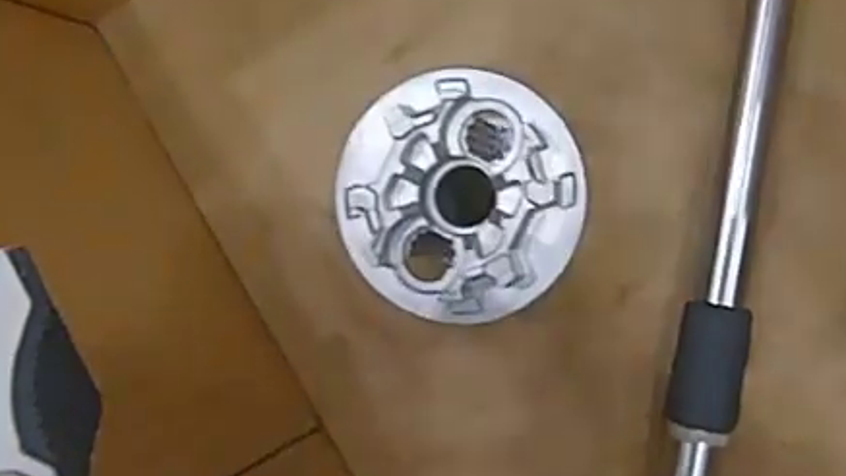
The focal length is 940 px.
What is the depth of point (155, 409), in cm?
22.9
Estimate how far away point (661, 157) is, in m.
0.276
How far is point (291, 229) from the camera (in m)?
0.289
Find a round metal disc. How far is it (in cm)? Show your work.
Pixel: (457, 188)
Endpoints: (461, 68), (461, 322)
Apparent span = 322 − 68 = 254 px
Real span ≈ 7.4 cm
Distance = focal length × real span ÷ apparent span = 940 × 7.4 ÷ 254 = 27.4 cm
